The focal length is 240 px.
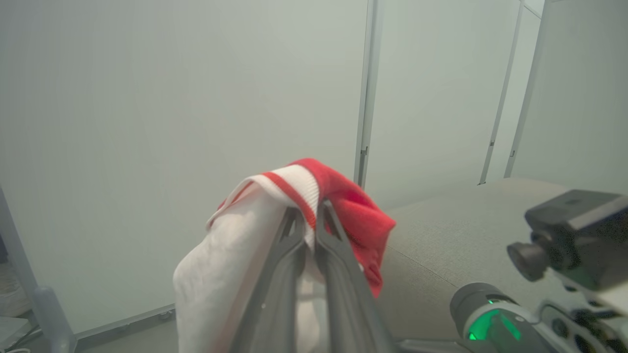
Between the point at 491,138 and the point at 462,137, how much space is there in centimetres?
36.9

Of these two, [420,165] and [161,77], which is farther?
[420,165]

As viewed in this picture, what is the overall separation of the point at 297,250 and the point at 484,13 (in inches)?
62.61

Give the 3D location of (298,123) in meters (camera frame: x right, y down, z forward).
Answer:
(-0.052, -0.211, 0.787)

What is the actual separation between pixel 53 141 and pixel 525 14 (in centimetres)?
208.0

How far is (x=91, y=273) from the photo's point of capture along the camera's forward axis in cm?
59.0

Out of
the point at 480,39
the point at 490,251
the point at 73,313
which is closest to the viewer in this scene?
the point at 490,251

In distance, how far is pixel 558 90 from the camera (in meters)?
1.217

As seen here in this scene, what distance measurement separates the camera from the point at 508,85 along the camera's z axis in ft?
4.530

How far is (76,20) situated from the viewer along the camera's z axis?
447 millimetres

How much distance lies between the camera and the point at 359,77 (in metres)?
0.862

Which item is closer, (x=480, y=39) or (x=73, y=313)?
(x=73, y=313)

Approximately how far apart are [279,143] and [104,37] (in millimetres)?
478

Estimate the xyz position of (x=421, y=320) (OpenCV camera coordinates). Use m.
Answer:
(0.228, 0.281, 0.497)

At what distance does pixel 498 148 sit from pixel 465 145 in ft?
1.295

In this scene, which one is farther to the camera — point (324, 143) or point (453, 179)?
point (453, 179)

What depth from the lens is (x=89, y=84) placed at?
0.489 metres

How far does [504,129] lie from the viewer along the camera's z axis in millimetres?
1527

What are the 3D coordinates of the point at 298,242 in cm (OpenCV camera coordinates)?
(-0.5, 1.8, 7.8)

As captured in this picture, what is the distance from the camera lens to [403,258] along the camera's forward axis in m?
0.559

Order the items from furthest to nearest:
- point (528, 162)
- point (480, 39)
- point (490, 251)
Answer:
point (528, 162) → point (480, 39) → point (490, 251)

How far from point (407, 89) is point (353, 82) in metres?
0.300

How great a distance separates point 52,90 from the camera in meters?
0.460
